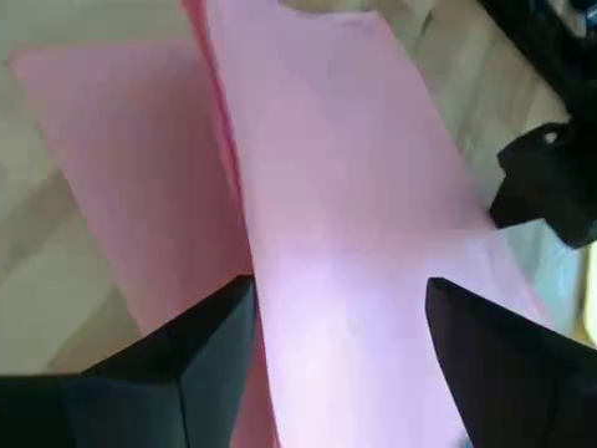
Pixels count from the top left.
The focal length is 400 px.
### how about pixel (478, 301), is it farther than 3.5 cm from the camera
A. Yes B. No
A

